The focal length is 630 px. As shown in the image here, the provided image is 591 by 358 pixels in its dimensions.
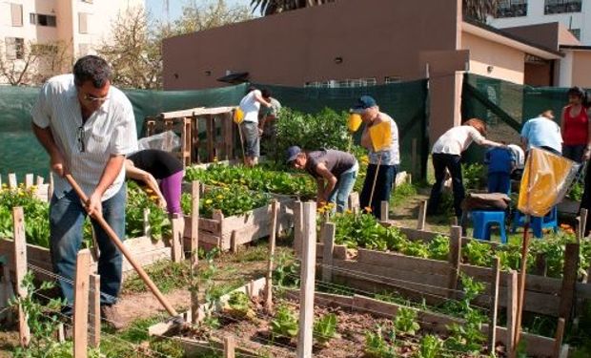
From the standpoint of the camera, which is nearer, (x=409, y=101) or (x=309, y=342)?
(x=309, y=342)

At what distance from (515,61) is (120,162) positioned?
18.4 metres

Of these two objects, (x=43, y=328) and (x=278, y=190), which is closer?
(x=43, y=328)

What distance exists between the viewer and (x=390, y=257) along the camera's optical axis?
5.17m

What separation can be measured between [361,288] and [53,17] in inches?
1746

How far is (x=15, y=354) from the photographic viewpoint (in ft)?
10.5

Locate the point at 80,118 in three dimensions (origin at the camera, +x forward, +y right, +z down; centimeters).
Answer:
(407, -138, -39)

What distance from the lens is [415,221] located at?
328 inches

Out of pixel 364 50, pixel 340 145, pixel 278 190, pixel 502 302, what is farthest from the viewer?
pixel 364 50

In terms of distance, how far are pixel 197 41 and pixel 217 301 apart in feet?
64.4

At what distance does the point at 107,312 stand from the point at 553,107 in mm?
8373

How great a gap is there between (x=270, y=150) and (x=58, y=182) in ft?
25.5

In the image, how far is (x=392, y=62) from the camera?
16.2 meters

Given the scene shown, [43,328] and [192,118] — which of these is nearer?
[43,328]

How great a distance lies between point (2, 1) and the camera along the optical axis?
4109 cm

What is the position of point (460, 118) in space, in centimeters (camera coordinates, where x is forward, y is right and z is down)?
(1126, 294, -107)

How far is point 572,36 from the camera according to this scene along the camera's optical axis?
1078 inches

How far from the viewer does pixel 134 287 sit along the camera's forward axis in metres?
5.43

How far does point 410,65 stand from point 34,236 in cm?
1200

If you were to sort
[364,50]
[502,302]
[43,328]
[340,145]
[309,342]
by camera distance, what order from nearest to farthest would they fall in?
1. [309,342]
2. [43,328]
3. [502,302]
4. [340,145]
5. [364,50]

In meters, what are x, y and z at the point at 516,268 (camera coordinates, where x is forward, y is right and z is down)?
(4.98, 1.73, 0.70)

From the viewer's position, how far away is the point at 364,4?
55.2 ft

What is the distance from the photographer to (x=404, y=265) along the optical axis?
201 inches
